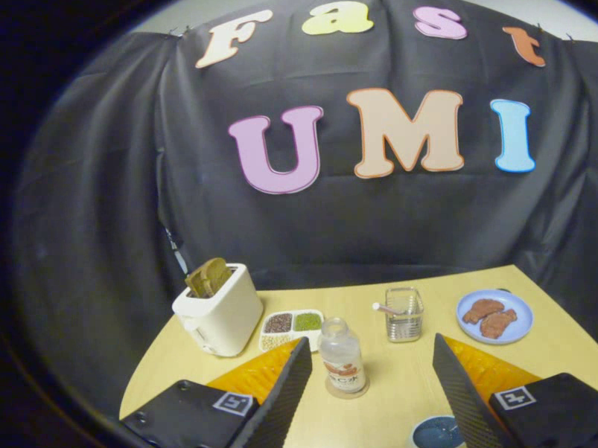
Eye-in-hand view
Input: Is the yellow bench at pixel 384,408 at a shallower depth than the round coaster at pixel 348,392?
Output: Yes
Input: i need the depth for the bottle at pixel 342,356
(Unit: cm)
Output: About 28.4 centimetres
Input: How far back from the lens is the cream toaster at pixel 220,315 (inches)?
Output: About 17.1 inches
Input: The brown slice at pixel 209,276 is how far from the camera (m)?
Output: About 0.488 metres
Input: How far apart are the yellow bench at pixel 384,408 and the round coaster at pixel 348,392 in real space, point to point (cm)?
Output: About 7.2 centimetres
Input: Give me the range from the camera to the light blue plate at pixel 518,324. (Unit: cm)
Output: About 33.2 centimetres
